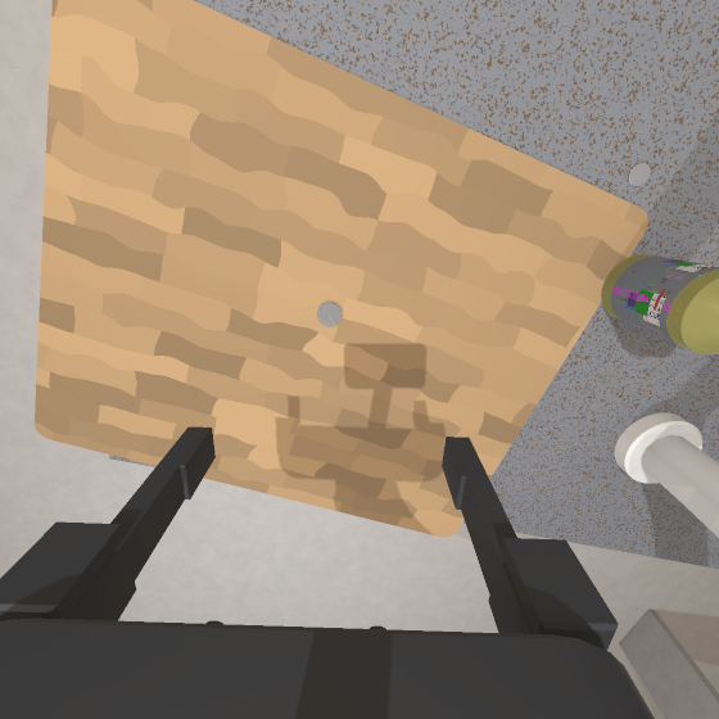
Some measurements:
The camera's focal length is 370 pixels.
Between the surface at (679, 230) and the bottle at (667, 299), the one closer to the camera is the bottle at (667, 299).
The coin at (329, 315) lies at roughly 37.1cm from the camera.
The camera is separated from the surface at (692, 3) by 28.7cm.
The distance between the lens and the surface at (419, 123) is 31.1cm.
